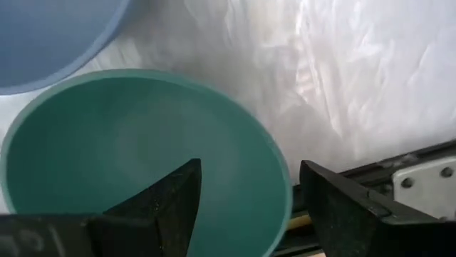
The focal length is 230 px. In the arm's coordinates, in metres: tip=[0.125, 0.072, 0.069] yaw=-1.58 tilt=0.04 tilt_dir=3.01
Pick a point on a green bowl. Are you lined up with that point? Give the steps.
Green bowl: pixel (119, 124)
Going straight down, the gripper lands at: (243, 115)
Gap right in the picture ≈ -0.089 m
Gap up in the picture ≈ -0.001 m
Picture right, in the arm's axes = (cos(yaw), sin(yaw)) = (cos(-1.58), sin(-1.58)) = (-0.009, -1.000)
Picture up, in the arm's axes = (-sin(yaw), cos(yaw)) = (1.000, -0.009)
Move = gap right × picture right + gap up × picture up = -0.089 × (-0.009, -1.000) + (-0.001) × (1.000, -0.009) = (0.000, 0.089) m
Target = tip + move = (0.125, 0.072) + (0.000, 0.089) = (0.125, 0.161) m
Distance to move = √(0.000² + 0.089²) = 0.089 m
Lined up (within 0.02 m)? 0.089 ≥ 0.02, so no
